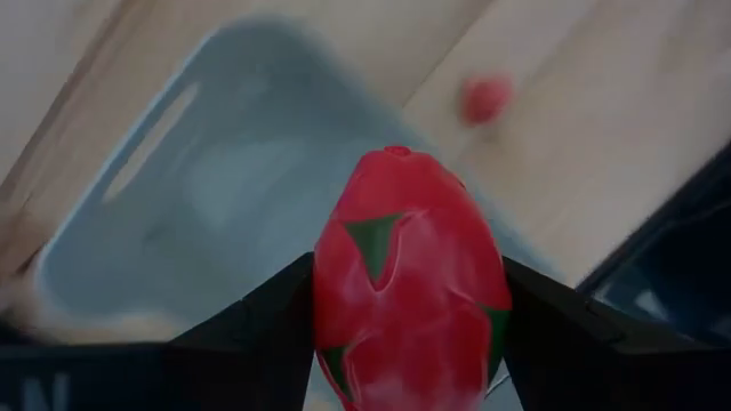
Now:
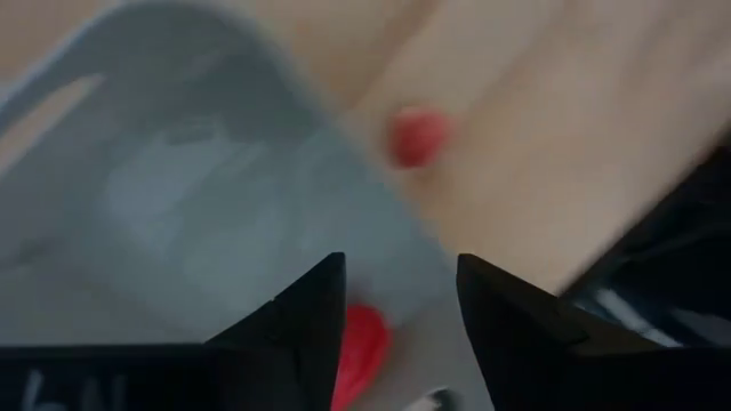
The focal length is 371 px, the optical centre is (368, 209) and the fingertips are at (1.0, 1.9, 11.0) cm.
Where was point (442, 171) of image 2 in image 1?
[504, 131]
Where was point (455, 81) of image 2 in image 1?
[515, 54]
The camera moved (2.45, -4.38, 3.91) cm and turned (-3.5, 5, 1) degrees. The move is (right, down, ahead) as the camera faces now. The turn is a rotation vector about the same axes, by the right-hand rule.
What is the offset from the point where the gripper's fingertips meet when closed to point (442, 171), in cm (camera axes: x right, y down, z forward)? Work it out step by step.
Same point in image 1: (504, 131)
Lens distortion: small
Corrected for the turn = (504, 131) rotated by (3.5, -5, -1) degrees = (468, 107)
Parallax in y = 107 - 171 = -64 px
Pixels from centre = 107 - 209 = -102 px
Depth = (focal length * move down - pixels from centre * move ahead) / parallax = (371 * (-4.38) - (-102) * 3.91) / (-64) = (-1624.98 - (-398.82)) / (-64) = -1226.16 / (-64) = 19.2 cm
Right of the camera = (x - centre x) * depth / focal length = (442 - 368) * 19.2 / 371 = 3.8 cm
Down from the camera = (y - centre y) * depth / focal length = (171 - 209) * 19.2 / 371 = -2.0 cm
From the fingertips = (right, down, depth) - fingertips = (3.8, -2.0, 19.2) - (1.0, 1.9, 11.0) = (2.8, -3.9, 8.2) cm
Is that point where the fingertips would close? no
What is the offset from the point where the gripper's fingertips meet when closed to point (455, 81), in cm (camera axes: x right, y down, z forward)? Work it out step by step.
Same point in image 1: (515, 54)
Lens distortion: small
Corrected for the turn = (515, 54) rotated by (3.5, -5, -1) degrees = (479, 30)
Parallax in y = 30 - 81 = -51 px
Pixels from centre = 30 - 209 = -179 px
Depth = (focal length * move down - pixels from centre * move ahead) / parallax = (371 * (-4.38) - (-179) * 3.91) / (-51) = (-1624.98 - (-699.89)) / (-51) = -925.09 / (-51) = 18.1 cm
Right of the camera = (x - centre x) * depth / focal length = (455 - 368) * 18.1 / 371 = 4.2 cm
Down from the camera = (y - centre y) * depth / focal length = (81 - 209) * 18.1 / 371 = -6.2 cm
From the fingertips = (right, down, depth) - fingertips = (4.2, -6.2, 18.1) - (1.0, 1.9, 11.0) = (3.2, -8.1, 7.1) cm
Is that point where the fingertips would close? no
